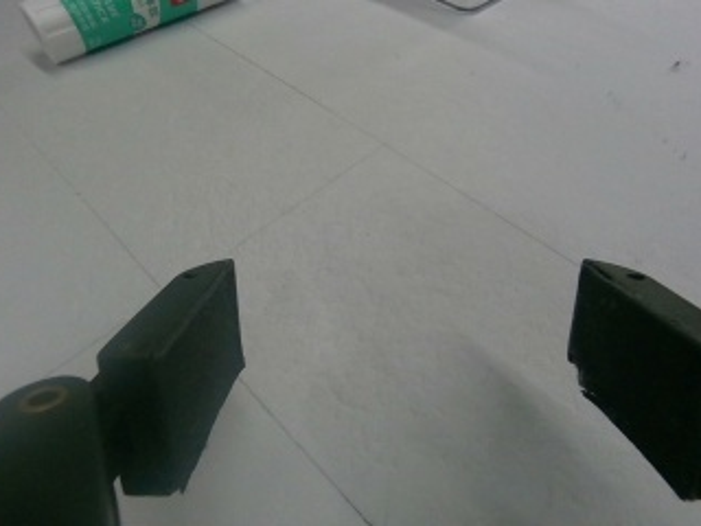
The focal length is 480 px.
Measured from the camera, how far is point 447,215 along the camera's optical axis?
0.156 m

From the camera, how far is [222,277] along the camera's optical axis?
87mm

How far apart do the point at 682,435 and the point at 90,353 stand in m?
0.135

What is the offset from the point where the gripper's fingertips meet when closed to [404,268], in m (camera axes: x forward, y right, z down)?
(0.032, 0.005, -0.005)

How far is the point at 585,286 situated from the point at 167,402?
7.3 centimetres

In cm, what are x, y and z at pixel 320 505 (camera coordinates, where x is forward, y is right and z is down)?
(10.7, -0.6, 5.4)

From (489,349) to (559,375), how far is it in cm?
1.9

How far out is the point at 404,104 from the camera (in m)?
0.192

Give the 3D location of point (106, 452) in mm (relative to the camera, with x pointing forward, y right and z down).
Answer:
(60, -31, 24)

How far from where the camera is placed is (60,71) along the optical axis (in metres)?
0.214

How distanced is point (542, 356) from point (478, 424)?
0.027 metres

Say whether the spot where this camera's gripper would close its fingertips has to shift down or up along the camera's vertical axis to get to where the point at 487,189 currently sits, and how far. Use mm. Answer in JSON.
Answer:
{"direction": "up", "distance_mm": 32}

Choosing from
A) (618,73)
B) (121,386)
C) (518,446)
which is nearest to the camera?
(121,386)

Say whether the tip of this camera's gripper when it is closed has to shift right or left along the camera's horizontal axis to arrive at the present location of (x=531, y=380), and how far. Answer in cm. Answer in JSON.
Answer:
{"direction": "right", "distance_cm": 3.5}

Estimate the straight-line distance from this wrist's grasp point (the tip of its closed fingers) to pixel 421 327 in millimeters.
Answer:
24

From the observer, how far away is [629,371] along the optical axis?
0.077 meters

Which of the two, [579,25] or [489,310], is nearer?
[489,310]

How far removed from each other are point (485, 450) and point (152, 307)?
0.269 ft

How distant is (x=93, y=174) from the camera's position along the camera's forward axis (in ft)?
0.571

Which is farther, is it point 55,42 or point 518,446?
point 55,42

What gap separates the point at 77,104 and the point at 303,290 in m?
0.137

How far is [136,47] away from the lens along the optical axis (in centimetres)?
22.3

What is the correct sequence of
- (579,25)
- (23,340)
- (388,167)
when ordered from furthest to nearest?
(579,25)
(388,167)
(23,340)

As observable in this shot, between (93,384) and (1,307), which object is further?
(1,307)

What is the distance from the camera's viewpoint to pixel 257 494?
10.9 cm

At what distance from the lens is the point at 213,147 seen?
7.08 inches

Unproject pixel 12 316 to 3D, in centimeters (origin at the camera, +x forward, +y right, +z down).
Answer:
(13.9, -9.8, 1.6)
